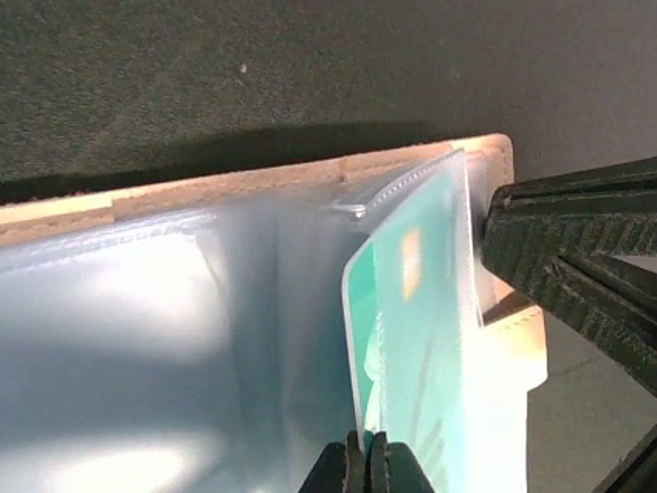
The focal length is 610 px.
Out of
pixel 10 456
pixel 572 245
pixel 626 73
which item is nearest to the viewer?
pixel 10 456

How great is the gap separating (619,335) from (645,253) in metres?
0.022

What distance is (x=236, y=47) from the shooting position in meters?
0.102

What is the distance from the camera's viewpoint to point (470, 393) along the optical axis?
13.9 cm

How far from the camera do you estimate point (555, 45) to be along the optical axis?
0.541 ft

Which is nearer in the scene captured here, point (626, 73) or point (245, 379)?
point (245, 379)

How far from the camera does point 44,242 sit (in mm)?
83

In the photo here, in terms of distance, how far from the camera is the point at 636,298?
0.135m

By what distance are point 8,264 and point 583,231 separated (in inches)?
3.99

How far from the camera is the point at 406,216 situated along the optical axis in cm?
11.2

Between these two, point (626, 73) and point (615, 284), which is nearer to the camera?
point (615, 284)

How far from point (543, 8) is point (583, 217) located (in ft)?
0.229

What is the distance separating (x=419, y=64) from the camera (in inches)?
5.14

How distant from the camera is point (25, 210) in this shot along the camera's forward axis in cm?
8.3

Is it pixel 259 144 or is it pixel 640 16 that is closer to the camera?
pixel 259 144

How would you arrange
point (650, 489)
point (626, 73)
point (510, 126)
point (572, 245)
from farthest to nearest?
point (650, 489), point (626, 73), point (510, 126), point (572, 245)

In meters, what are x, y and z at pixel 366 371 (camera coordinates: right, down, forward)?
(0.006, 0.021, 0.100)

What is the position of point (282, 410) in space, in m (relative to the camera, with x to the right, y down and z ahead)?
(-0.008, 0.029, 0.108)

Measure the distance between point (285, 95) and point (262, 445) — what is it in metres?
0.062

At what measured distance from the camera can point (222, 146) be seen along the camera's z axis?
103mm

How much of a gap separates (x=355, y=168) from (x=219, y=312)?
1.55 inches

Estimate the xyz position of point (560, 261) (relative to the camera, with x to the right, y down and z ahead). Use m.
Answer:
(0.051, 0.003, 0.130)

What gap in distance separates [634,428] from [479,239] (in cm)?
14.5
